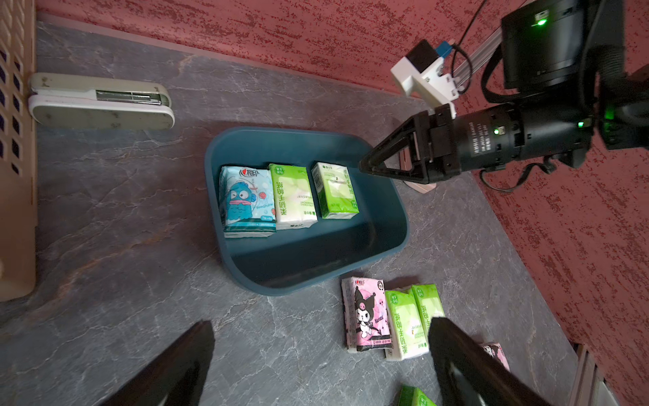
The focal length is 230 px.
Moving forward 10 inches along where it's aimed, does the hand stay short of the white stapler? Answer: No
Tell me the up/down offset of the white stapler relative to the end effector's line of sight in the wrist image. Measure in inches. Just the number. Count down as positive. Answer: -2.7
How far should you strafe to line up with the white stapler, in inches? Just the number. Positive means right. Answer: -8.2
